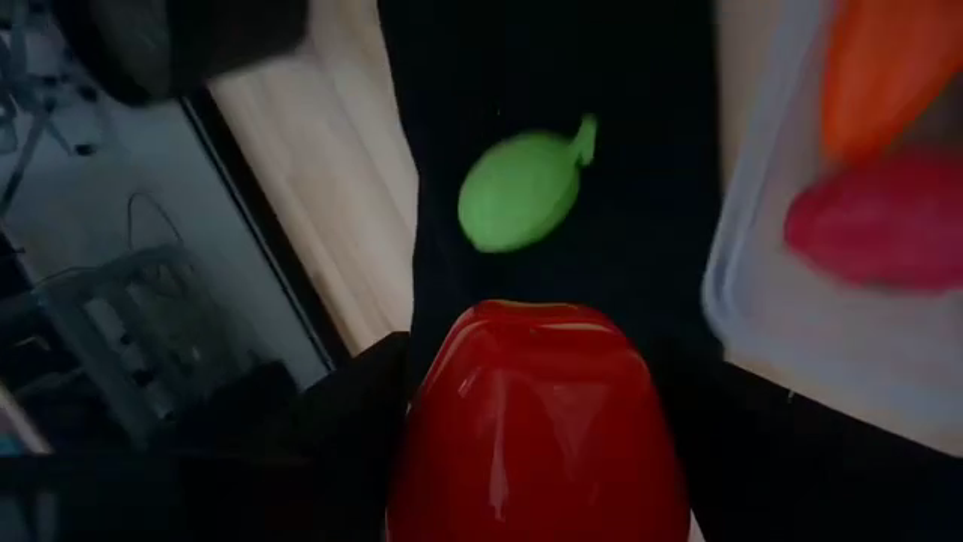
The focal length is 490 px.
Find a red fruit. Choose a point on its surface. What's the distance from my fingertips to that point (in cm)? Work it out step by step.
Where the fingertips would meet: pixel (530, 360), depth ≈ 11.0 cm
Red fruit: pixel (874, 223), depth ≈ 14.8 cm
Forward = object depth - fingertip depth = 14.8 - 11.0 = 3.8 cm
Right of the fingertips ≈ 10.9 cm
Down from the fingertips ≈ -3.5 cm
Total distance = √(forward² + right² + down²) = √(3.8² + 10.9² + (-3.5)²) = 12.1 cm
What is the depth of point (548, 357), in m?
0.082
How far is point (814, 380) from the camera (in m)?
0.220
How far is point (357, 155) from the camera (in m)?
0.320
